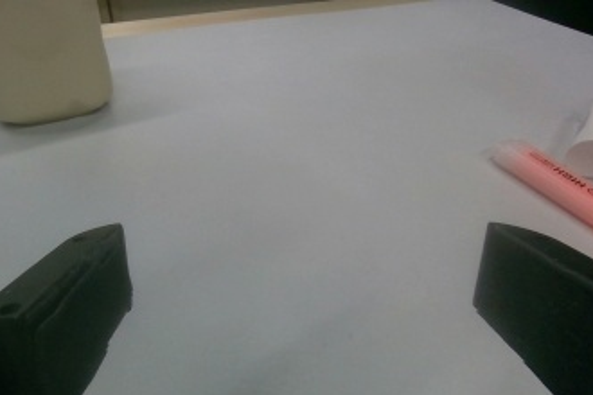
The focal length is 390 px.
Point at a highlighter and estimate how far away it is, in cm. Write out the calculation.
Position in the image: (575, 193)
Opposite edges: (567, 210), (587, 180)
Size in pixels = sqrt((587 - 567)**2 + (210 - 180)**2) = 36 px
Physical size ~ 2.2 cm
Depth = focal length * physical size / size in pixels = 390 * 2.2 / 36 = 23.8 cm
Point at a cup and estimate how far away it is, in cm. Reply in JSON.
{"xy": [31, 60], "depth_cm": 23.5}
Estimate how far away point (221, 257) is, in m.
0.194
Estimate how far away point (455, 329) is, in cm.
17.4
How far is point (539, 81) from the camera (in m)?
0.379
